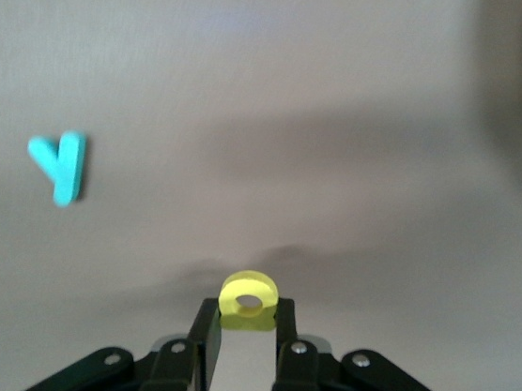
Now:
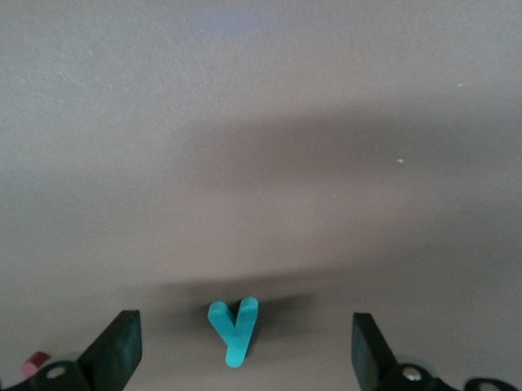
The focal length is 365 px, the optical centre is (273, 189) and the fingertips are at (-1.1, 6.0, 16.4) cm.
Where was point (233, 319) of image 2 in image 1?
[56, 151]
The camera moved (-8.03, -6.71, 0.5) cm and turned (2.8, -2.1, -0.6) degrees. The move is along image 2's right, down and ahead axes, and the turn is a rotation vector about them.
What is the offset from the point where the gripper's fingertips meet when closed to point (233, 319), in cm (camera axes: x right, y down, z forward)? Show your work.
Match in image 1: (56, 151)
Lens distortion: small
Without the rotation = (56, 151) rotated by (-2.8, 2.1, 0.6) degrees = (75, 167)
Disparity in x = 75 - 233 = -158 px
Pixels from centre = 75 - 273 = -198 px
Depth = (focal length * move right - pixels from centre * move ahead) / disparity = (365 * (-8.03) - (-198) * 0.5) / (-158) = (-2930.95 - (-99)) / (-158) = -2831.95 / (-158) = 17.9 cm
Right of the camera = (x - centre x) * depth / focal length = (233 - 273) * 17.9 / 365 = -2.0 cm
Down from the camera = (y - centre y) * depth / focal length = (319 - 189) * 17.9 / 365 = 6.4 cm
From the fingertips = (right, down, depth) - fingertips = (-2.0, 6.4, 17.9) - (-1.1, 6.0, 16.4) = (-0.9, 0.4, 1.5) cm
Between the fingers? maybe
